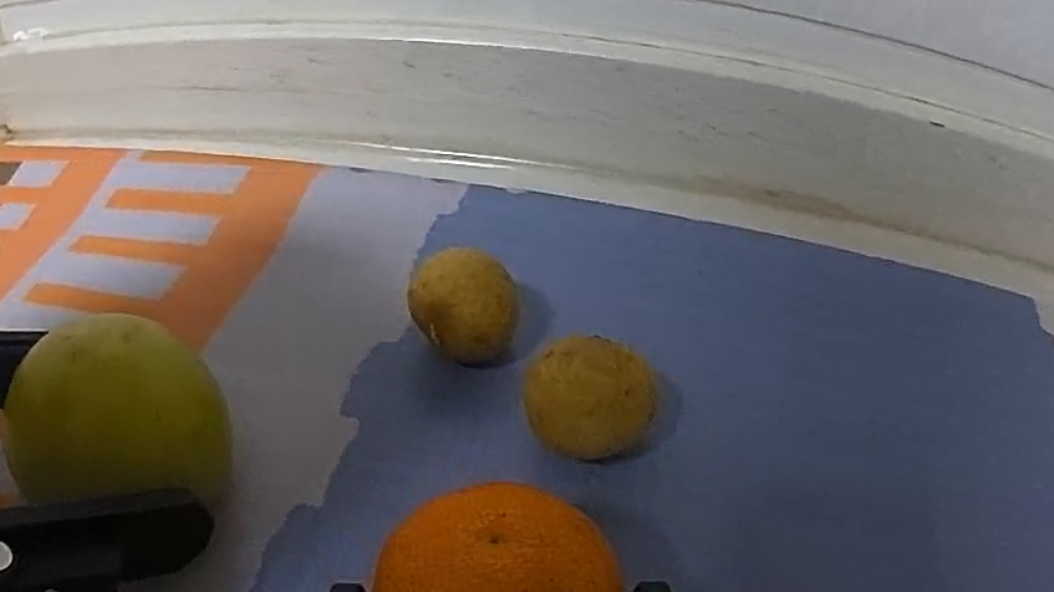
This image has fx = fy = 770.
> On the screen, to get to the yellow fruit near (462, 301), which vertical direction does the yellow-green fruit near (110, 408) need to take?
up
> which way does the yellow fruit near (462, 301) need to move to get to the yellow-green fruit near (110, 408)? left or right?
left
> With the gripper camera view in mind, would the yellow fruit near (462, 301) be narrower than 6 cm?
yes
